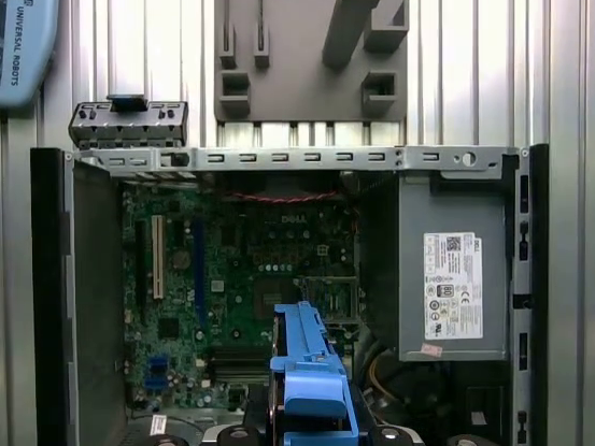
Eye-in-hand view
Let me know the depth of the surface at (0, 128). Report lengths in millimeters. 456mm
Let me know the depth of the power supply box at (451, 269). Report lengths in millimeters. 311mm
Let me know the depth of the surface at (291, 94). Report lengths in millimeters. 462mm
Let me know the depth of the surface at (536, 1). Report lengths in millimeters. 485mm
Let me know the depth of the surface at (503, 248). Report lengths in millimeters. 312mm
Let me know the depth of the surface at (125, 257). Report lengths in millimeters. 439mm
